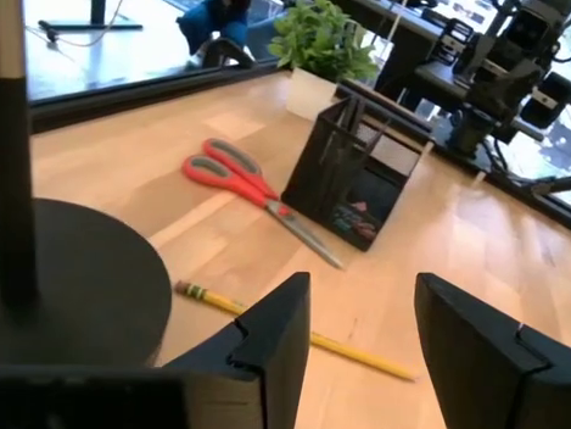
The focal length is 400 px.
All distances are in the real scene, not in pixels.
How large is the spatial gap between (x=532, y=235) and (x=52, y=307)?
63.4 cm

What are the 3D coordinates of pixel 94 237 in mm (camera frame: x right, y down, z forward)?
(-110, 13, 238)

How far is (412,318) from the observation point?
1.084ft

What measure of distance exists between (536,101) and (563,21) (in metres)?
0.104

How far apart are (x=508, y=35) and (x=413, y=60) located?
1.734 ft

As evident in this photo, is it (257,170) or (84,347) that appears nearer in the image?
(84,347)

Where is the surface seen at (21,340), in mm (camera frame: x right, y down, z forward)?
(-112, 54, 176)

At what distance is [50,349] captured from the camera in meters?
0.178

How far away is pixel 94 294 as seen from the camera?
0.207 meters

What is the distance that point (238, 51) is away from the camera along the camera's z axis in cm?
63.7

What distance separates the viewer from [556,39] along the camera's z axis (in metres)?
0.509

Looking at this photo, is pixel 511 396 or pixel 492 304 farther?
pixel 492 304

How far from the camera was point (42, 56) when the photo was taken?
2.294 metres

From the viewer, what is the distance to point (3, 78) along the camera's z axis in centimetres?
14.3

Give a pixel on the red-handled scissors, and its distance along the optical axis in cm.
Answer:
[259, 196], 38.9 cm

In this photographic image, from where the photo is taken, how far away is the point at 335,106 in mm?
396

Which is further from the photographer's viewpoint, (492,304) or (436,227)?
(436,227)

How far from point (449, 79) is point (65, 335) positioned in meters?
1.031
